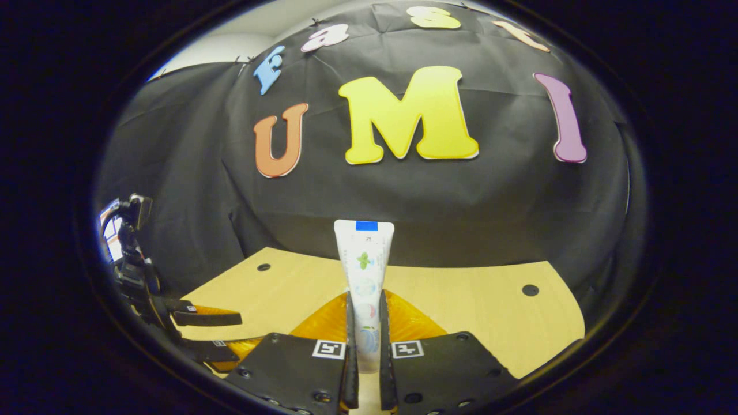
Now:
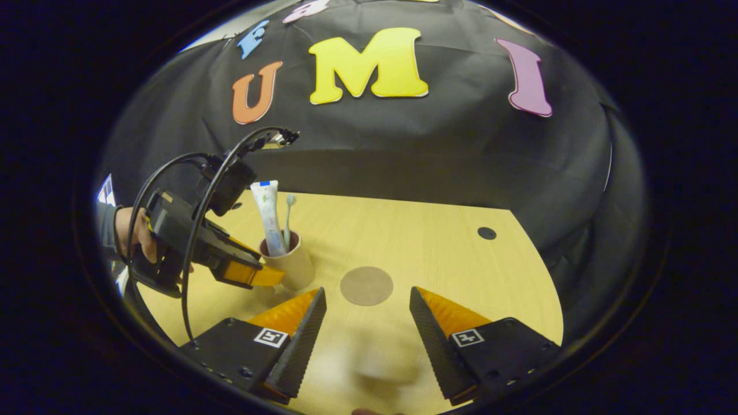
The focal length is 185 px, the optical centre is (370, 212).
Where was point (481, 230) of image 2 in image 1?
[525, 289]
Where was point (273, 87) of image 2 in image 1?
[300, 136]
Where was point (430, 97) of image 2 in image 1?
[481, 158]
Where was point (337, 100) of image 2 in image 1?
[378, 160]
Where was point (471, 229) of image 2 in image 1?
[516, 289]
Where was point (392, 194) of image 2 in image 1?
[438, 262]
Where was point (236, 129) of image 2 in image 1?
[262, 182]
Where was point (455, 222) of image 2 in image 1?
[501, 285]
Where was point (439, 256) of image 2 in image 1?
[491, 325]
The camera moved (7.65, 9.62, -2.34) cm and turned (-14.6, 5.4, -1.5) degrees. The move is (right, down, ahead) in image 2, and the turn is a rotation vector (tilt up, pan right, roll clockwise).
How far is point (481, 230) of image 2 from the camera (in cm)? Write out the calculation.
Match in image 1: (525, 289)
Lens distortion: too large to triangulate
Estimated depth ≈ 41.9 cm
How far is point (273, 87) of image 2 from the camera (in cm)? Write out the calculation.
Match in image 1: (300, 136)
Lens distortion: too large to triangulate
Estimated depth ≈ 41.6 cm
